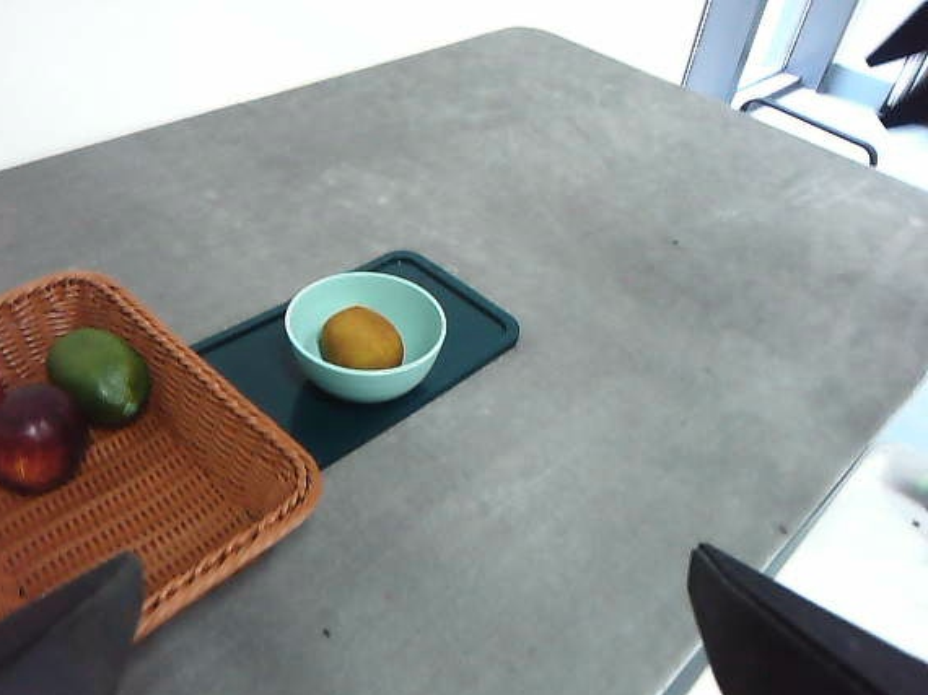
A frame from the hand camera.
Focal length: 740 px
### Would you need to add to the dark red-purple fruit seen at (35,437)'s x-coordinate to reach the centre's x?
yes

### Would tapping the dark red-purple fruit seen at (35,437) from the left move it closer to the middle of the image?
yes

